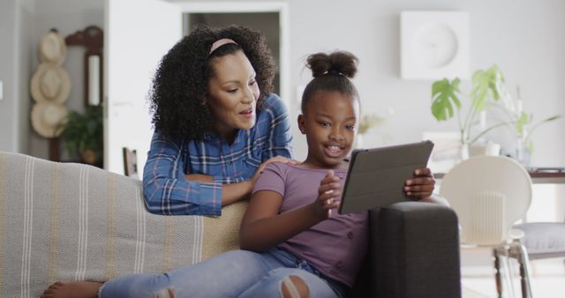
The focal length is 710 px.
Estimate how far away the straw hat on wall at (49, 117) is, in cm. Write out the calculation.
Opposite edges: (30, 119), (66, 119)
Real size ~ 27.8 cm
Apparent size = 66 - 30 = 36 px
Depth = focal length * real size / apparent size = 710 * 27.8 / 36 = 548.3 cm
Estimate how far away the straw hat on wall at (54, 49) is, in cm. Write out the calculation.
Opposite edges: (53, 29), (53, 63)
Real size ~ 26.4 cm
Apparent size = 63 - 29 = 34 px
Depth = focal length * real size / apparent size = 710 * 26.4 / 34 = 551.3 cm
